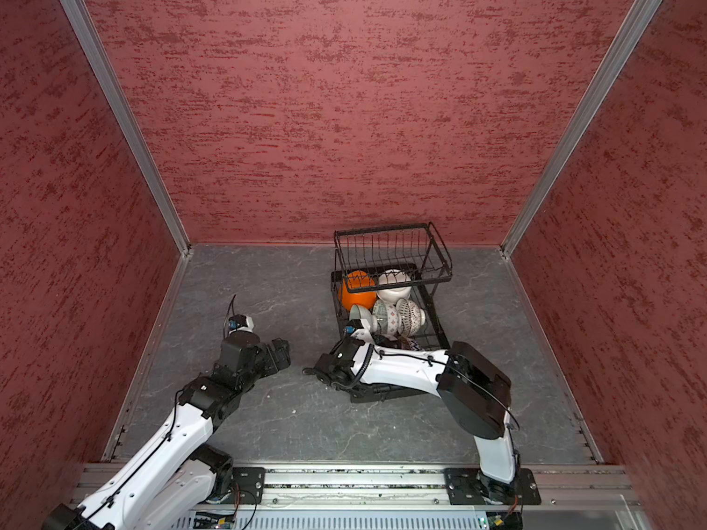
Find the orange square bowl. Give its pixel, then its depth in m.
(368, 300), 1.006 m
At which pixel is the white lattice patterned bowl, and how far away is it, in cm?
(410, 318), 92.0 cm
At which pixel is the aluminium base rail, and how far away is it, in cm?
(285, 485), 76.4 cm
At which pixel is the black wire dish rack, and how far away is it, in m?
(368, 261), 0.929 m
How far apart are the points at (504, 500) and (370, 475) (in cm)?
27.8
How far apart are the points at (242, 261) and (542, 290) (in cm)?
100.6
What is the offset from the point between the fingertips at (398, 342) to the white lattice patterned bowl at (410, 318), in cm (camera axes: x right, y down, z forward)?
4.7, -5.5, 6.5
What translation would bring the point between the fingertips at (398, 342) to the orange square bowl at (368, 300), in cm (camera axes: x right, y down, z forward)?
-5.9, -9.6, 15.0
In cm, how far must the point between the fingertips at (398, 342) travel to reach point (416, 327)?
9.9
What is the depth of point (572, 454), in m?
0.805
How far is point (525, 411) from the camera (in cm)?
87.0
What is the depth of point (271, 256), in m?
1.213
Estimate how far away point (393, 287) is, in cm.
81.2
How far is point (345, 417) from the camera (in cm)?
85.5
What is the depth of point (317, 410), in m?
0.865
